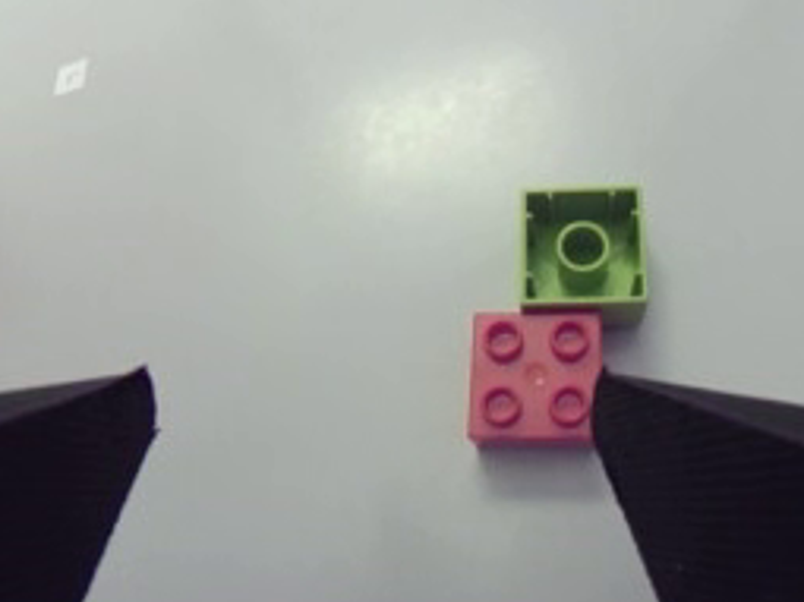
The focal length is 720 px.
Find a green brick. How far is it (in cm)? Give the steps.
Pixel: (578, 222)
Edges: (524, 255), (644, 255)
Size in pixels = 644 − 524 = 120 px
Actual size ≈ 3.2 cm
Distance from the camera = focal length × actual size ÷ size in pixels = 720 × 3.2 ÷ 120 = 19.2 cm
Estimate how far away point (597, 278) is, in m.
0.17
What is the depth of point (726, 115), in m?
0.20
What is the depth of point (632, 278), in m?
0.17
